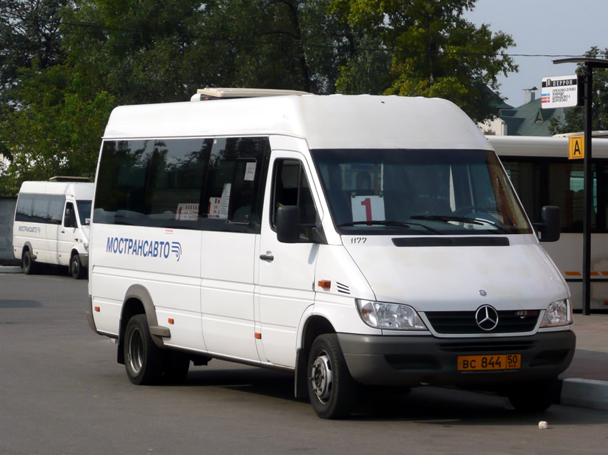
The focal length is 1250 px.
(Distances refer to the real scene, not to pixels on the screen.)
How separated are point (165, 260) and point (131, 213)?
1.03m

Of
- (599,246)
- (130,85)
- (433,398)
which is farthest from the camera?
(130,85)

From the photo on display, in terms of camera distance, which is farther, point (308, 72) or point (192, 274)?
point (308, 72)

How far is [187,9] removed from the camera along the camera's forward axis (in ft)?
207

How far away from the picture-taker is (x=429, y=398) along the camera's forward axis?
11.2 metres

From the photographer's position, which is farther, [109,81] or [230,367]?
[109,81]

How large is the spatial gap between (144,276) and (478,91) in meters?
43.7

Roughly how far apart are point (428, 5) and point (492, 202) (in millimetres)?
42732

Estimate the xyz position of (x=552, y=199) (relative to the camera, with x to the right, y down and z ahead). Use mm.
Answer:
(4364, -497, 21850)

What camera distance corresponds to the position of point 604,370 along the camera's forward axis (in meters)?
11.9

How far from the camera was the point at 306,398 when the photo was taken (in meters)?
11.1

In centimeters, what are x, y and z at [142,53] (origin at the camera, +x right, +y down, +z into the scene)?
(-778, -841, 6045)

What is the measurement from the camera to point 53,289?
27.6 m

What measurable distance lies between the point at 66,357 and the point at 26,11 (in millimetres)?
65960

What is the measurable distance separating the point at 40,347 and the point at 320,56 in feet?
148

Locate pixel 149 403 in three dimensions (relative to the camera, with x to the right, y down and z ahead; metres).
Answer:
(-1.34, 1.52, 10.78)

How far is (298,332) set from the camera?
9.92 meters

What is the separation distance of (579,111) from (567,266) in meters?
54.3

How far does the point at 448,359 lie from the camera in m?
9.14

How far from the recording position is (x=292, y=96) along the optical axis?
10497 millimetres

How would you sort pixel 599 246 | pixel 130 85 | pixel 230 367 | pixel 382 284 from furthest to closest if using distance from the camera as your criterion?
pixel 130 85 > pixel 599 246 > pixel 230 367 > pixel 382 284

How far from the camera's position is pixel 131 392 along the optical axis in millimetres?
11582

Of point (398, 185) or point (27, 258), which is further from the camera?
point (27, 258)
